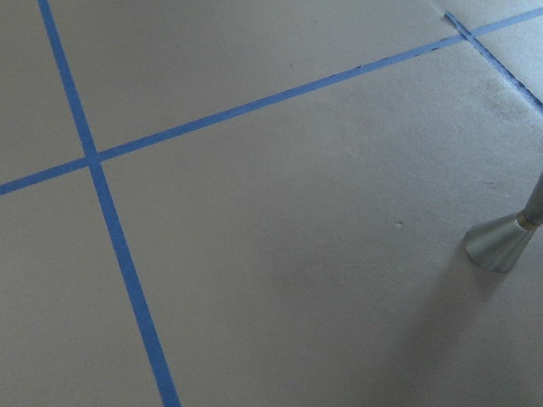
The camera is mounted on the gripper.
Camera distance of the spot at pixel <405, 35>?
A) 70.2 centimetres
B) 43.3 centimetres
B
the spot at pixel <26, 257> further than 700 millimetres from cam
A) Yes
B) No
B
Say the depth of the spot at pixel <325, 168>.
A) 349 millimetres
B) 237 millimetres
A
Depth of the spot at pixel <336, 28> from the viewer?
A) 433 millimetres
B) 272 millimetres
A
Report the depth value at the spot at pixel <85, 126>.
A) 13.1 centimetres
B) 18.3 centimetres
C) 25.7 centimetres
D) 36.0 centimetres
D
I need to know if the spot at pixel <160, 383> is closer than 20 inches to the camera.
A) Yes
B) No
A
